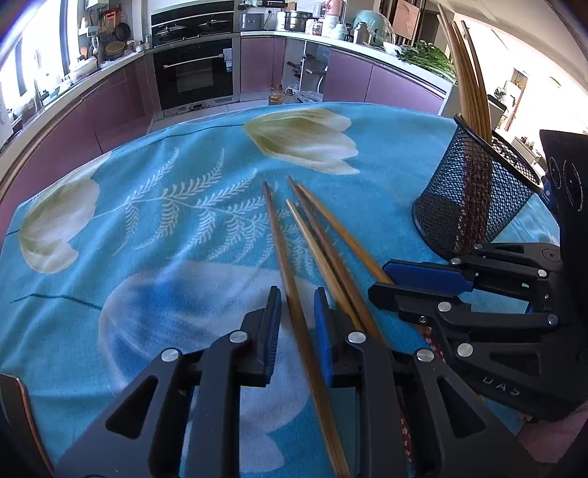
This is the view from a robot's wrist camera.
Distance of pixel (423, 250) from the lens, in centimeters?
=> around 15.8 centimeters
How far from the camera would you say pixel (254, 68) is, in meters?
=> around 1.747 meters
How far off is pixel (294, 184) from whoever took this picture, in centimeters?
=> around 18.3 centimeters
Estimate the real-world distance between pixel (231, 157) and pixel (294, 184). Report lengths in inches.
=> around 2.6 inches
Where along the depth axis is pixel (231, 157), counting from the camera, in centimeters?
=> around 19.3 centimeters
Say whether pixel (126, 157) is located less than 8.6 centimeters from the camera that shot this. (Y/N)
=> N
